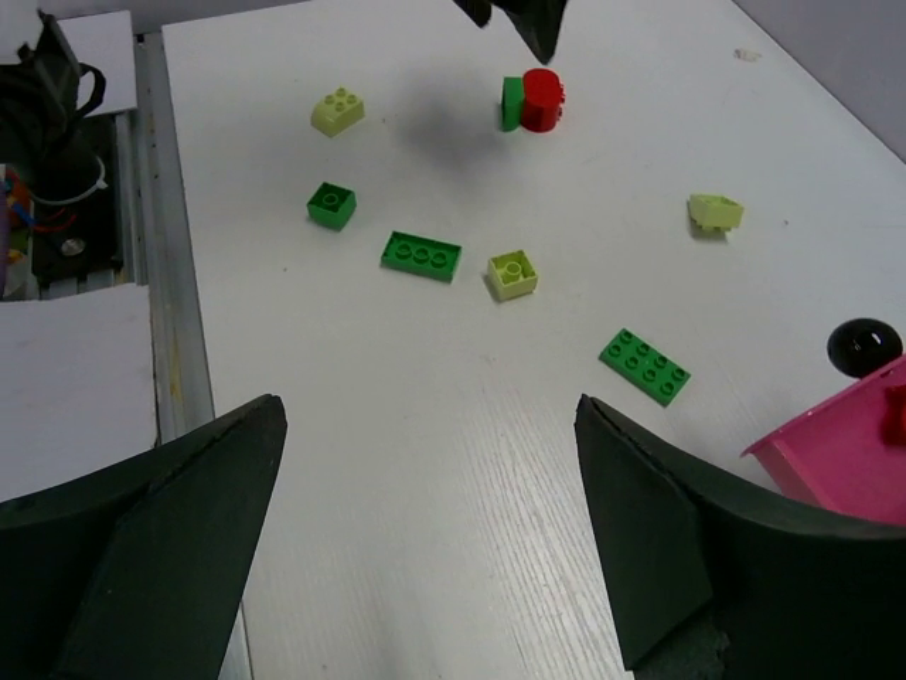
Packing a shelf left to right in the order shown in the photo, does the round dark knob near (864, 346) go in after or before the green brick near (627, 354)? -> after
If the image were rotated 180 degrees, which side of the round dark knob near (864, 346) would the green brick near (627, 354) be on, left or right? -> right
